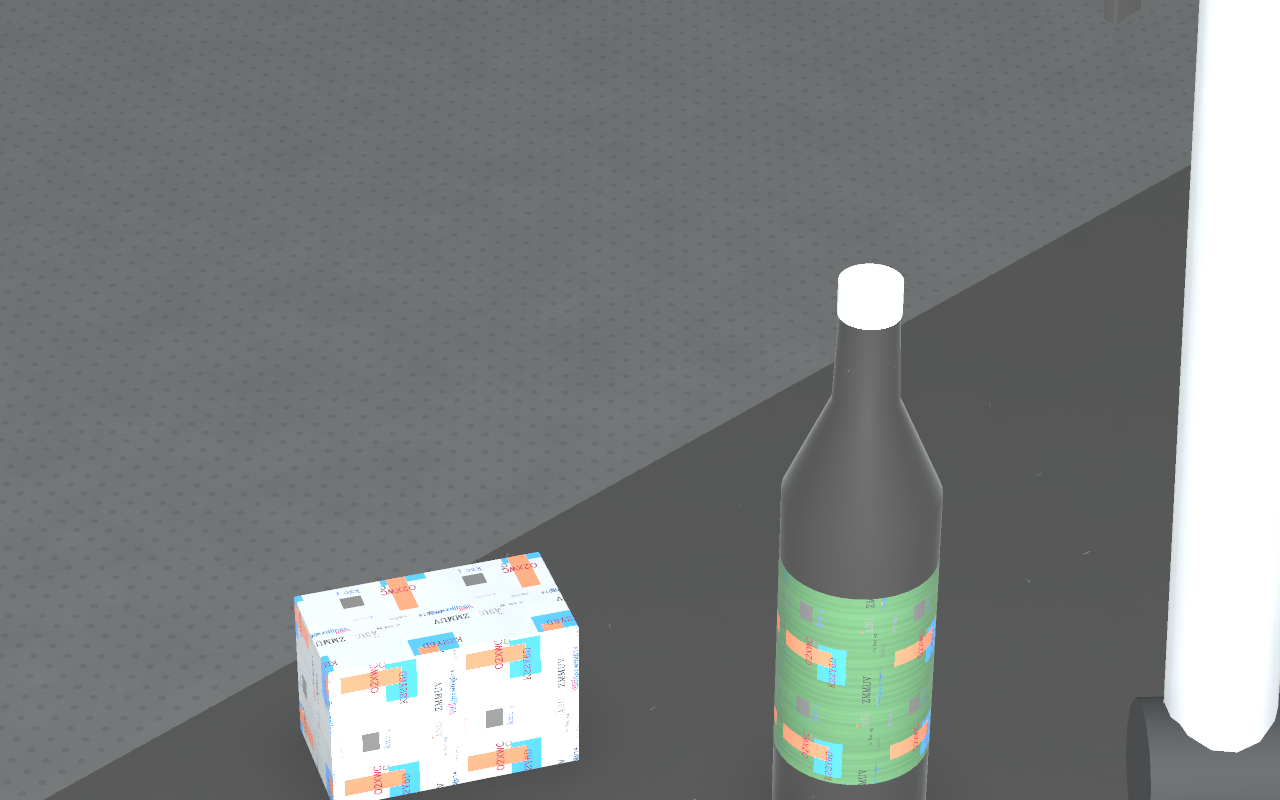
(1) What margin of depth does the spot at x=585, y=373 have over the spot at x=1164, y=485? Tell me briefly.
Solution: Depth difference is 1.49 metres.
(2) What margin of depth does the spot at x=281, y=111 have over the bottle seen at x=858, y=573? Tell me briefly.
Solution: Depth difference is 2.26 metres.
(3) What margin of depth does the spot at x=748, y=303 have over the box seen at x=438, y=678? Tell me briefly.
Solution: Depth difference is 1.86 metres.
